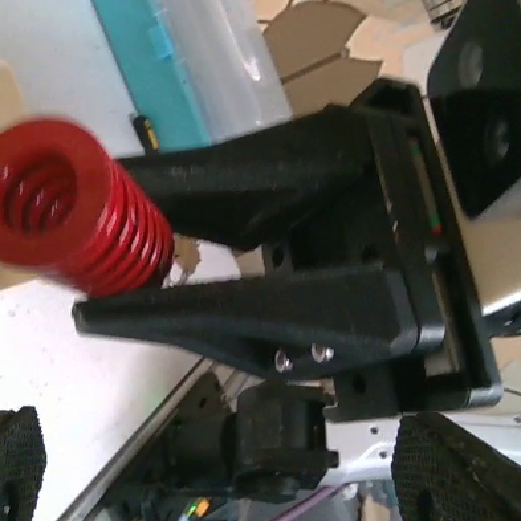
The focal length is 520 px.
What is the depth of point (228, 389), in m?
0.564
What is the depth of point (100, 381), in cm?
43.0
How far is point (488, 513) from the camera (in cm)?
7.1
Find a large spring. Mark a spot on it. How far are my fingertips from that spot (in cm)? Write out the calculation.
Where the fingertips would meet: at (224, 441), depth ~ 9.5 cm
Large spring: at (55, 210), depth ~ 10.1 cm
Forward = object depth - fingertip depth = 10.1 - 9.5 = 0.6 cm
Right of the fingertips ~ -3.3 cm
Down from the fingertips ~ -4.3 cm
Total distance = sqrt(forward**2 + right**2 + down**2) = sqrt(0.6**2 + (-3.3)**2 + (-4.3)**2) = 5.5 cm
